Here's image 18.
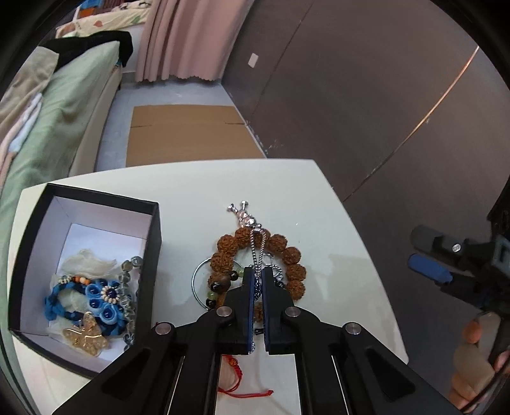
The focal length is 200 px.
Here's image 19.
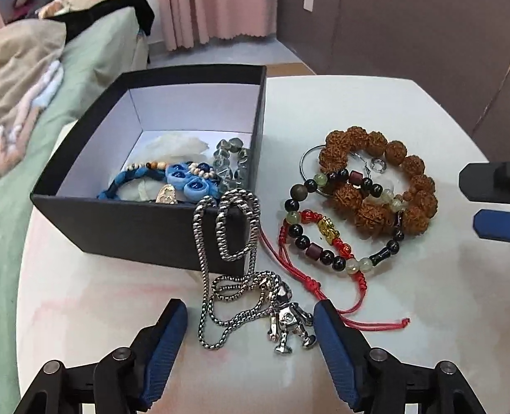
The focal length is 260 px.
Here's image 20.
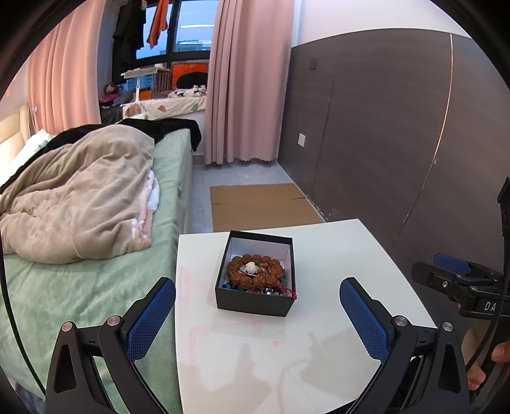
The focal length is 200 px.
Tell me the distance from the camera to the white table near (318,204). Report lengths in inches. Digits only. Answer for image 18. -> 10.0
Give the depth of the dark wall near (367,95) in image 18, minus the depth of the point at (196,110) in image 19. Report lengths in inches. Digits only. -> 11.2
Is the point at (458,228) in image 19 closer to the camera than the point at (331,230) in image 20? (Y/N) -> Y.
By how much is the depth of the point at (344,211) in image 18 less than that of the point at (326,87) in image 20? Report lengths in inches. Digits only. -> 27.3
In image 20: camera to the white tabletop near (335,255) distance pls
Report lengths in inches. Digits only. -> 14.7
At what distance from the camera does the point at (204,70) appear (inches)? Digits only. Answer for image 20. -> 67.9
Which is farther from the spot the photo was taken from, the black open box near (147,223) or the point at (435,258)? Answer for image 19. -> point at (435,258)
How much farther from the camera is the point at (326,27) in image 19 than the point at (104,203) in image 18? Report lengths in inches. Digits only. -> 31.9
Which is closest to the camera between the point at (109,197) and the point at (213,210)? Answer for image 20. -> point at (109,197)
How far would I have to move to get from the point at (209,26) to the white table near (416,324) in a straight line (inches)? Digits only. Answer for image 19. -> 65.4
